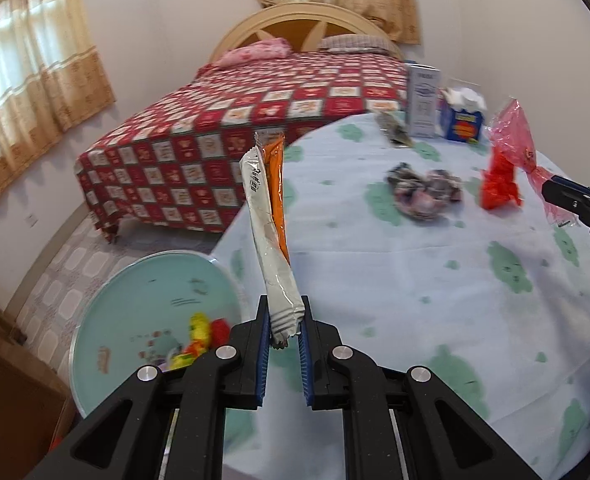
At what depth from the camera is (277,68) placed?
4.157ft

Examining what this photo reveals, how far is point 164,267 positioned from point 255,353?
252mm

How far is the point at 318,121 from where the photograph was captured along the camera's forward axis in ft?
1.907

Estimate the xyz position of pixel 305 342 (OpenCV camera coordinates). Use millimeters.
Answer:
(4, 37, 87)

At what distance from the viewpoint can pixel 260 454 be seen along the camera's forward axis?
126 millimetres

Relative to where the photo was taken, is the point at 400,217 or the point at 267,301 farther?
the point at 400,217

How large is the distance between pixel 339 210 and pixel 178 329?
291 mm

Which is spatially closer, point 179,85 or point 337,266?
point 337,266

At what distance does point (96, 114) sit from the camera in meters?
1.504

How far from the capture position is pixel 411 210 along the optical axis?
0.827 ft

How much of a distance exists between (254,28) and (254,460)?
9.286 feet

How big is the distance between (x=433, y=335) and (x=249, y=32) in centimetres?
278.6

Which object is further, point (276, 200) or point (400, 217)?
point (400, 217)

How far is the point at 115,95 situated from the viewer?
64.94 inches

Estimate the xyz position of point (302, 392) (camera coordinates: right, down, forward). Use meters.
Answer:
(0.006, 0.105, 0.155)

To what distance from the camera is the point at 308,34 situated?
183.5 cm

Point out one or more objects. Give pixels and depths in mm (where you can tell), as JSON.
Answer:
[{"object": "small dark packet", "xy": [394, 129], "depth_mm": 390}, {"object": "red checked cover", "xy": [266, 120], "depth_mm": 609}, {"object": "red plastic bag", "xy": [501, 179]}, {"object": "round table", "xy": [427, 283], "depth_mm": 197}, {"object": "crumpled grey wrapper", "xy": [423, 193], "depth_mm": 249}, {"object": "grey carton", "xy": [422, 100], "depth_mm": 347}]

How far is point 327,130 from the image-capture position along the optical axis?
0.416m
